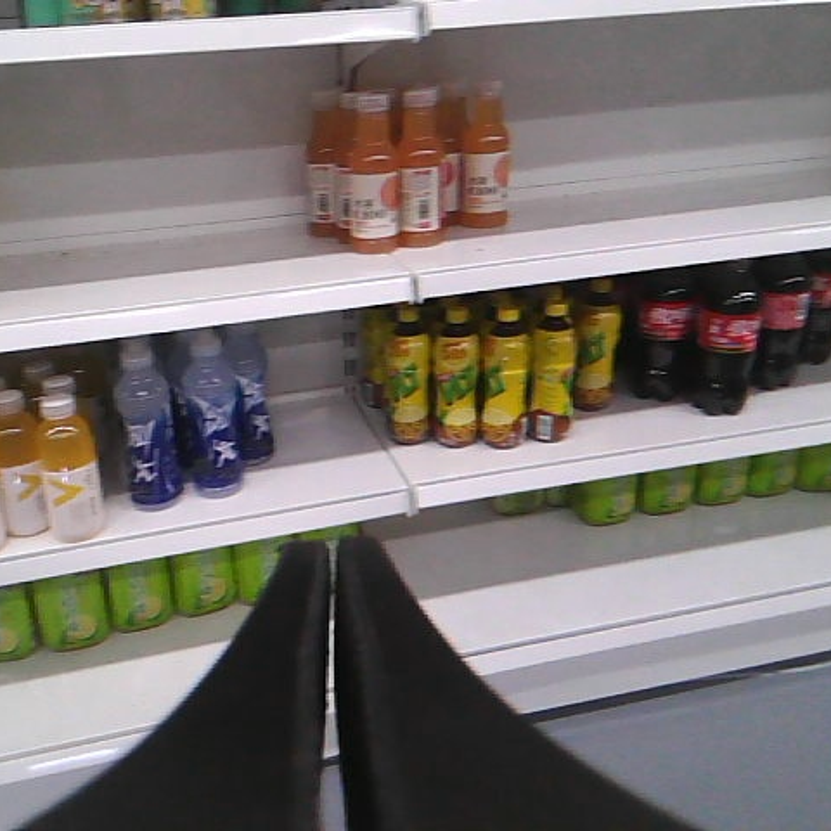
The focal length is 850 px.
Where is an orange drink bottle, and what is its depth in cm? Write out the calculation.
Location: (485, 142)
Endpoints: (484, 227), (488, 82)
Apparent span = sqrt((488 - 484)^2 + (227 - 82)^2) = 145 px
Real span: about 19.9 cm
Depth = focal length * real span / apparent span = 850 * 19.9 / 145 = 116.7 cm
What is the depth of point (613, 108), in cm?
135.7
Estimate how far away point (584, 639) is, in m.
1.257
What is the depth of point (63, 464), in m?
1.044
